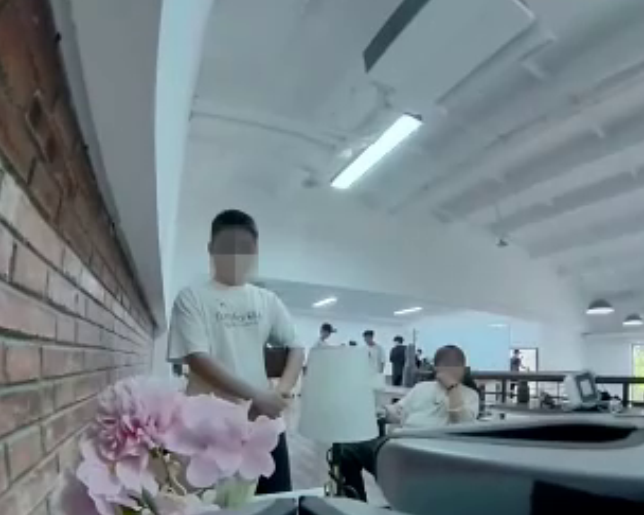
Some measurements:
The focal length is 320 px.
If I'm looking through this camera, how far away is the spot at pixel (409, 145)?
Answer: 3.32 m
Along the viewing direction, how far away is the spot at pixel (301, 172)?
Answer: 3.22 m
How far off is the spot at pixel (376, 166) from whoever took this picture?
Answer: 3.64 m
